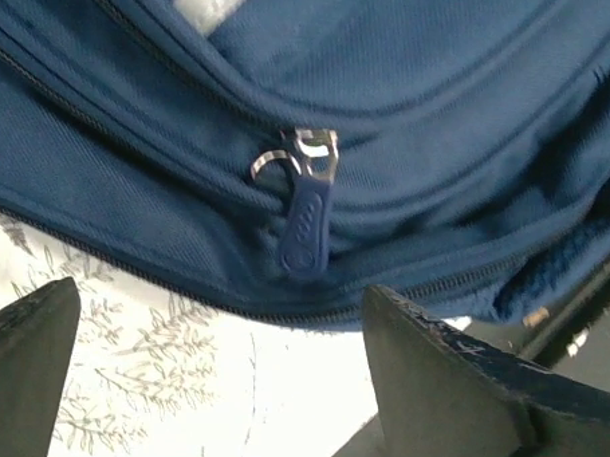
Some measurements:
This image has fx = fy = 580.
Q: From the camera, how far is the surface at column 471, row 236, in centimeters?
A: About 17.8 centimeters
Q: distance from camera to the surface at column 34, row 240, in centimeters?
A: About 18.5 centimeters
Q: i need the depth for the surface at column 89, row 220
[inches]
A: About 5.8 inches
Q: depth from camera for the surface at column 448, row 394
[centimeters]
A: About 9.5 centimeters
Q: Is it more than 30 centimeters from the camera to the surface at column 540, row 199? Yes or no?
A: No
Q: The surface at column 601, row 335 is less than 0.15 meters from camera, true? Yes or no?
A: No
